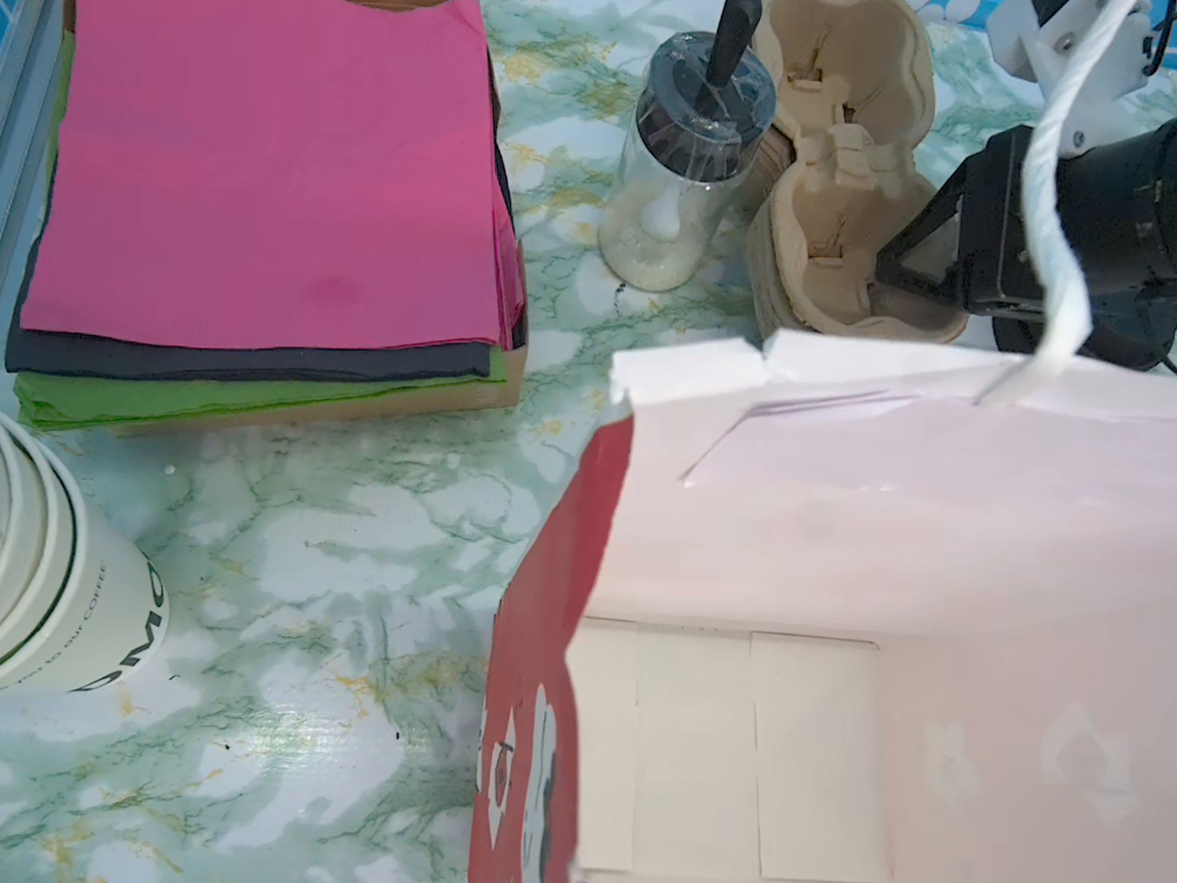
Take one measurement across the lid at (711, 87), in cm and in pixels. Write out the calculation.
True size ≈ 6.4 cm
Edge pixels: (638, 100), (770, 77)
Size in the image = √((770 - 638)² + (100 - 77)²) = 134 px
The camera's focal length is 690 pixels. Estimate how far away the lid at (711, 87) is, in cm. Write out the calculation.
Distance from the camera = focal length · true size / size in the image = 690 · 6.4 / 134 = 33.0 cm
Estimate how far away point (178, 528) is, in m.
0.335
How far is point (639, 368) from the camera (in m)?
0.096
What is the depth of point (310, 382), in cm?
29.9
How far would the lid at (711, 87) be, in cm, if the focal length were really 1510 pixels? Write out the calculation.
Distance from the camera = focal length · true size / size in the image = 1510 · 6.4 / 134 = 72.1 cm
